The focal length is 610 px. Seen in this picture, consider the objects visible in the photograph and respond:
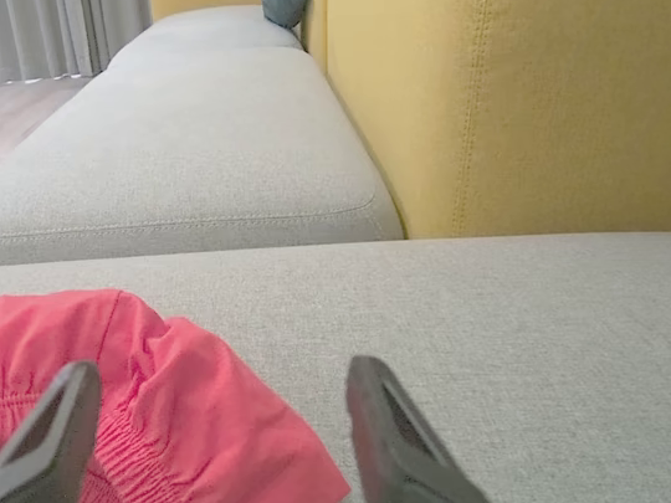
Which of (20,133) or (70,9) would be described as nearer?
(20,133)

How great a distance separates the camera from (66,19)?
3.55 metres

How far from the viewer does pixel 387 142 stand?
832mm

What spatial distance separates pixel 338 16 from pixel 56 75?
2.93 metres

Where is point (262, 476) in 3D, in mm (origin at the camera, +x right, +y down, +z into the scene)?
(-26, 82, 216)

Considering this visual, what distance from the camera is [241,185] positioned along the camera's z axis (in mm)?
710

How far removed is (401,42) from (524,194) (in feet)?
0.85

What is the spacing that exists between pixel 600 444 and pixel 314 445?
140 mm

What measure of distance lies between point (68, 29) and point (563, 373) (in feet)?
12.80

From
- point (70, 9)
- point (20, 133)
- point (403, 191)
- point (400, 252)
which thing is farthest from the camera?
point (70, 9)

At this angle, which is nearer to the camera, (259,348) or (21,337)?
(21,337)

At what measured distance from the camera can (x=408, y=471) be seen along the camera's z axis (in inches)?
3.28

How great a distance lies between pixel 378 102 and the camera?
0.89 meters

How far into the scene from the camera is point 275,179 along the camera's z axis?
2.371 ft

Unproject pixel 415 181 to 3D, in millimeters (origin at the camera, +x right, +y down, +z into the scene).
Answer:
(85, -75, 719)

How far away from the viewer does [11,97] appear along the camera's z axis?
3.16m

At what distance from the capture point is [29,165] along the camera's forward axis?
2.538ft

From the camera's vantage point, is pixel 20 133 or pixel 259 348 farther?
pixel 20 133

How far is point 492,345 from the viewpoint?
1.193ft

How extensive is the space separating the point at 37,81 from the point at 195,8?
136.0 centimetres

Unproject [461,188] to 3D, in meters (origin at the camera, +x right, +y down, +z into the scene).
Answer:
(0.120, -0.060, 0.650)

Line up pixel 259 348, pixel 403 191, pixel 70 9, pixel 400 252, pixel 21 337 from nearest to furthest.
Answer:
pixel 21 337 < pixel 259 348 < pixel 400 252 < pixel 403 191 < pixel 70 9

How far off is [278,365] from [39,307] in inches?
5.68
